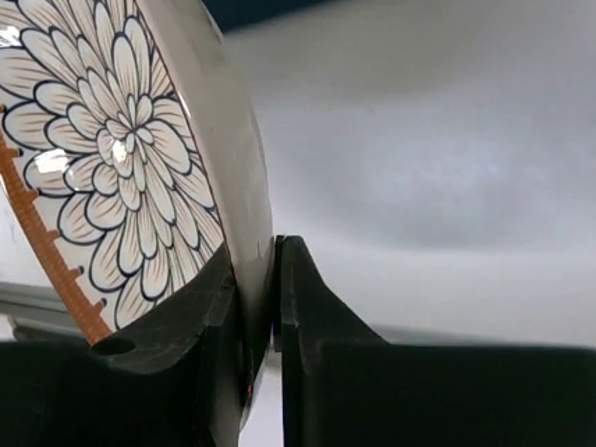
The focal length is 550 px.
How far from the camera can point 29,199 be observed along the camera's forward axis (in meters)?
0.244

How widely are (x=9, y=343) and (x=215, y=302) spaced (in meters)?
0.062

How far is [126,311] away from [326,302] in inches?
6.34

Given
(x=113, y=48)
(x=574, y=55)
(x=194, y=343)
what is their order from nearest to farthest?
1. (x=194, y=343)
2. (x=113, y=48)
3. (x=574, y=55)

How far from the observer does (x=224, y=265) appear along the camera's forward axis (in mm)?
115

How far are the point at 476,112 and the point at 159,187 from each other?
0.141 meters

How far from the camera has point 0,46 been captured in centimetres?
21.1

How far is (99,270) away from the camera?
0.785 ft

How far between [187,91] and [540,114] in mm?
179

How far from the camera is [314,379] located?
0.109 feet

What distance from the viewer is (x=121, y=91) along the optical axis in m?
0.191

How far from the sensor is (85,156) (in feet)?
0.752

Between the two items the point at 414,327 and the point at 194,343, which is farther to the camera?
the point at 414,327

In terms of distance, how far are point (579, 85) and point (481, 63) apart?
40 millimetres

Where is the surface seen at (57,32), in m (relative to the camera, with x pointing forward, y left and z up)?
(0.196, 0.090, 0.071)

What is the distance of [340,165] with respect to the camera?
29.4 cm

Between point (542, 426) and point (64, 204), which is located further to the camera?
point (64, 204)

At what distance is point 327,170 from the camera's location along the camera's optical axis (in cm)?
30.0

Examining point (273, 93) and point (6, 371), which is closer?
point (6, 371)

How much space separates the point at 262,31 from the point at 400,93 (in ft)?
0.265

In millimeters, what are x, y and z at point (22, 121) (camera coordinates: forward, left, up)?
(231, 120, 44)

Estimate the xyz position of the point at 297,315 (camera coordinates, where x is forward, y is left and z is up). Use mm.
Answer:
(90, 0, -15)

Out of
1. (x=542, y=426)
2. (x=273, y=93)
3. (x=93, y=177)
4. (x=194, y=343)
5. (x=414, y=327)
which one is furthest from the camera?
(x=414, y=327)
